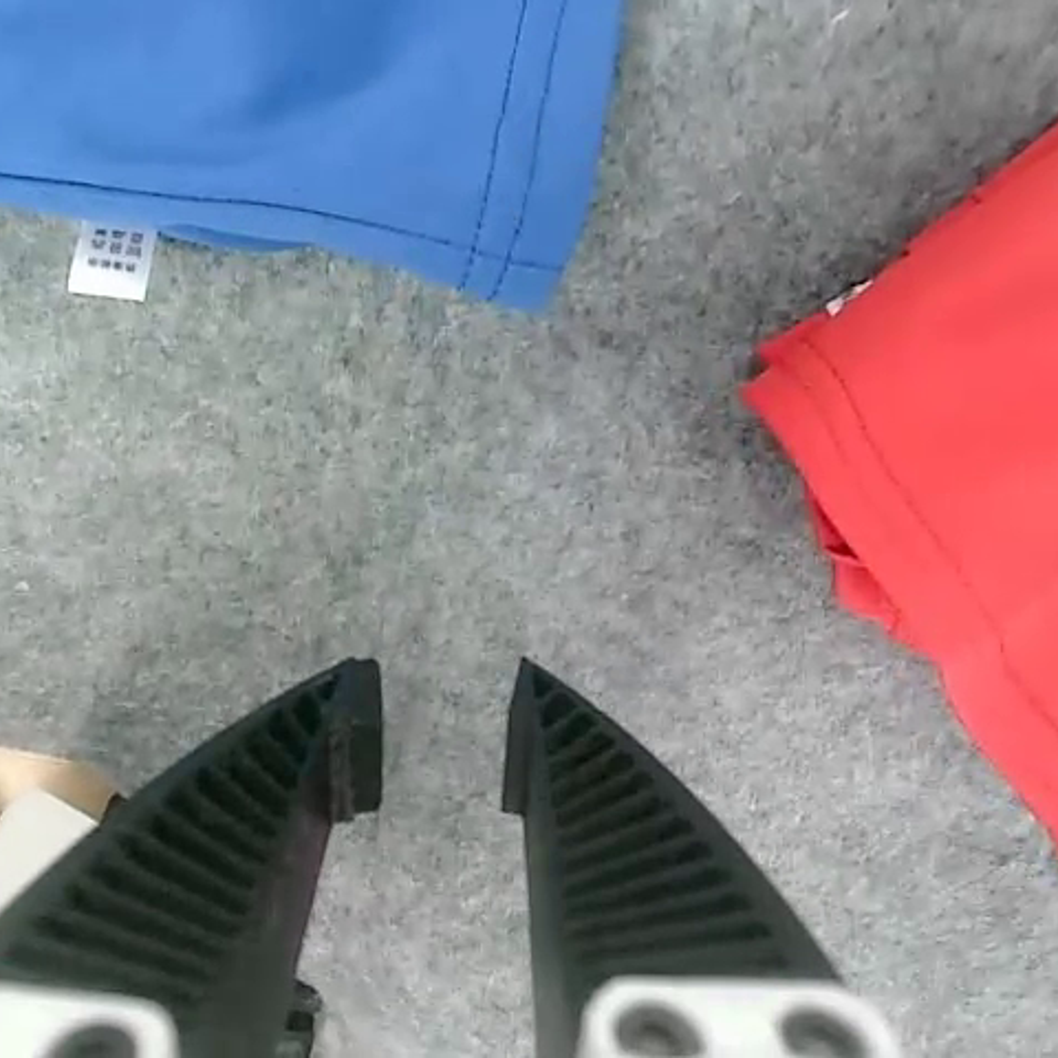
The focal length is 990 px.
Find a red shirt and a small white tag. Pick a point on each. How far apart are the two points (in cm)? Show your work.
Red shirt: pixel (975, 508), depth ~ 20.8 cm
Small white tag: pixel (113, 256), depth ~ 20.1 cm
Gap across the image ~ 18.4 cm
Depth gap = 20.8 - 20.1 = 0.7 cm
Straight-line distance = sqrt(gap across the image**2 + depth gap**2) = sqrt(18.4**2 + 0.7**2) = 18.4 cm
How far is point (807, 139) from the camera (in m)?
0.206
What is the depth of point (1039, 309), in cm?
20.1
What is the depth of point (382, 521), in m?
0.223
